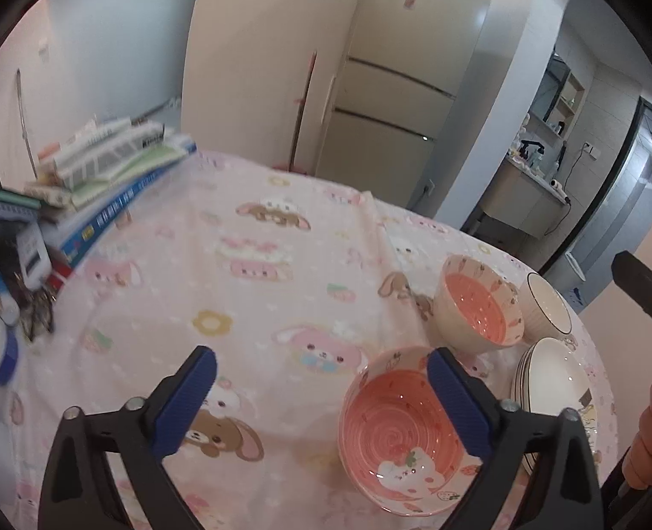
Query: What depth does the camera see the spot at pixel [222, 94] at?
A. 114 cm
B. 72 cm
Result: A.
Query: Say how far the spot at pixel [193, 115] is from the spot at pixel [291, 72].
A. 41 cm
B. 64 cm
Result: B.
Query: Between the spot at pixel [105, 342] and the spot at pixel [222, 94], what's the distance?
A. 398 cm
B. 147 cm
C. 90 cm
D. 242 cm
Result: B.
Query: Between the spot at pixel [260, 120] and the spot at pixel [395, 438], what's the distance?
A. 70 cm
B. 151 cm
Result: B.
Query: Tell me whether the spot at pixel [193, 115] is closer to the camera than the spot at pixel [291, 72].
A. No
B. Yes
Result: A.
